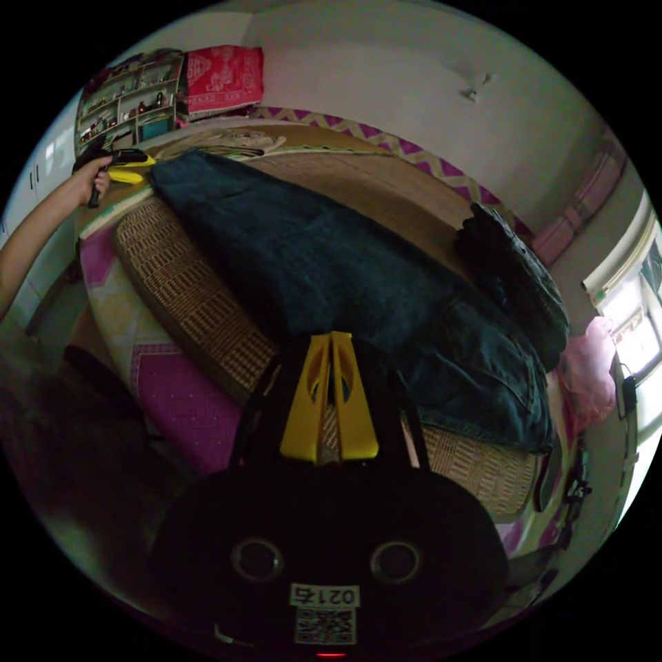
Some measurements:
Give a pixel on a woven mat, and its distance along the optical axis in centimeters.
[185, 276], 24.9 centimeters

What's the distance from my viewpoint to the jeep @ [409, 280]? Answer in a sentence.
No jeep in view, so I can't say.

